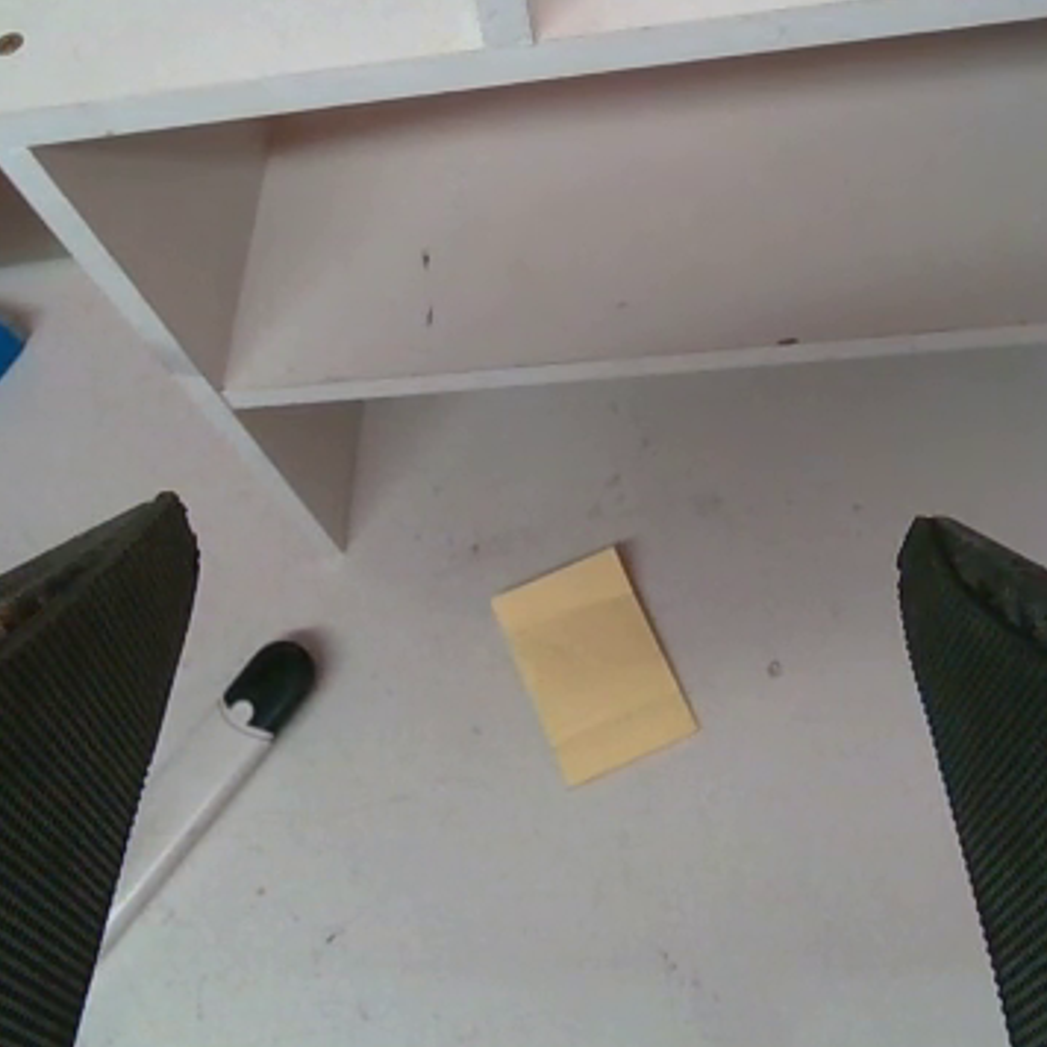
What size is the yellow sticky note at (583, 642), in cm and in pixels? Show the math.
Real size ≈ 7.5 cm
Endpoints: (554, 574), (634, 760)
Size in pixels = √((634 − 554)² + (760 − 574)²) = 202 px
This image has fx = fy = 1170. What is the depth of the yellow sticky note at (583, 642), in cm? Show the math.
Distance = focal length × real size / size in pixels = 1170 × 7.5 / 202 = 43.4 cm
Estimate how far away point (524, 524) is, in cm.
47.2
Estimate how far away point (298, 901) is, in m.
0.409
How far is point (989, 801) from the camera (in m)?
0.121
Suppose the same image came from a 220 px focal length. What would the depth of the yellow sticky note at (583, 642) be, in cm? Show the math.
Distance = focal length × real size / size in pixels = 220 × 7.5 / 202 = 8.2 cm
